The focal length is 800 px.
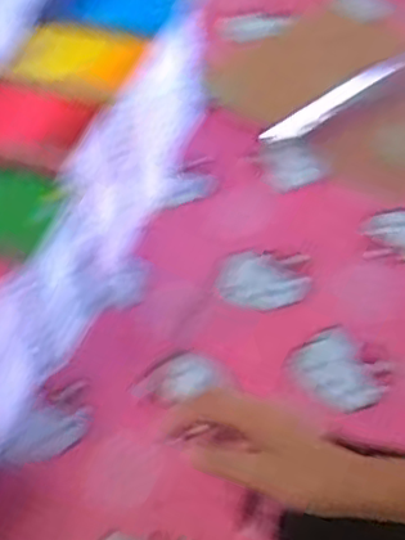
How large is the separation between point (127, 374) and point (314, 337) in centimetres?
17.6

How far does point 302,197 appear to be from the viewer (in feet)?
2.97

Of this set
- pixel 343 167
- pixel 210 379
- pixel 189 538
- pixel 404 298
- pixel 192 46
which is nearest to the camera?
pixel 189 538

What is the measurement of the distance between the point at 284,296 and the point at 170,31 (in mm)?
298

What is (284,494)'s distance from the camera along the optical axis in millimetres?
535

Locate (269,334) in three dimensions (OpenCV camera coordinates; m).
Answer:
(0.062, 0.061, 0.750)

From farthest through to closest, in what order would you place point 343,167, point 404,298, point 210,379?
point 343,167, point 404,298, point 210,379

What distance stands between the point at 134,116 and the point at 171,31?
0.346ft

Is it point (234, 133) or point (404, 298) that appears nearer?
point (404, 298)

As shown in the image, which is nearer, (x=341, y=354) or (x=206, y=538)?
(x=206, y=538)

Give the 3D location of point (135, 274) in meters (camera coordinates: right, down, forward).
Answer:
(-0.066, 0.005, 0.790)

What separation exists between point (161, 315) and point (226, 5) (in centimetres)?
66.1

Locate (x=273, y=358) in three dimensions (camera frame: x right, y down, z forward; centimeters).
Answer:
(6.3, 8.0, 72.8)

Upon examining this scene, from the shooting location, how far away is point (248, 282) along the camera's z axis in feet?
2.60

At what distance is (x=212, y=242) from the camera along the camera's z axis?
857 mm

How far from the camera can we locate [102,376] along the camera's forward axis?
2.333 ft

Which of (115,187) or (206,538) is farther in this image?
(115,187)

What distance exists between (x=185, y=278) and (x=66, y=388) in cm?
17.6

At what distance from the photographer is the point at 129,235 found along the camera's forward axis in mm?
810

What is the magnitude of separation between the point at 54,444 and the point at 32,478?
0.120ft

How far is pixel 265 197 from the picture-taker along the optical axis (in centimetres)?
89.8

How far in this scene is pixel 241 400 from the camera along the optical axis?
22.87 inches

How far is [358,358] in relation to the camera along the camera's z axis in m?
0.74
